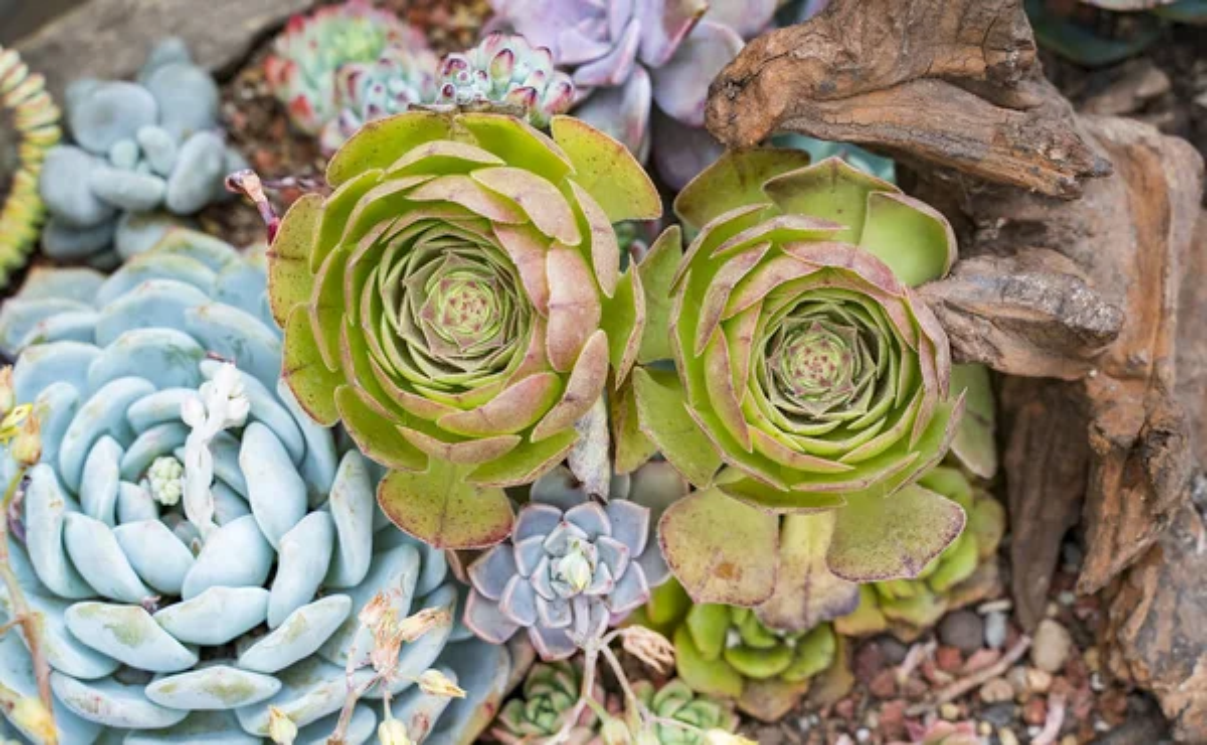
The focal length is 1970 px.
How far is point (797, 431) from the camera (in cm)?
57.0
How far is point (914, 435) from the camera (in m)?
0.563
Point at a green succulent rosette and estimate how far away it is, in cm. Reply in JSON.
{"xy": [799, 379], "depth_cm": 57.8}
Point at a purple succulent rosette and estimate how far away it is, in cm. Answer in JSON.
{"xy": [572, 562], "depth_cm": 59.9}
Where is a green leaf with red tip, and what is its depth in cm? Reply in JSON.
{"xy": [892, 534], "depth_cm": 59.8}
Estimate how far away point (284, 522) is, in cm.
59.8
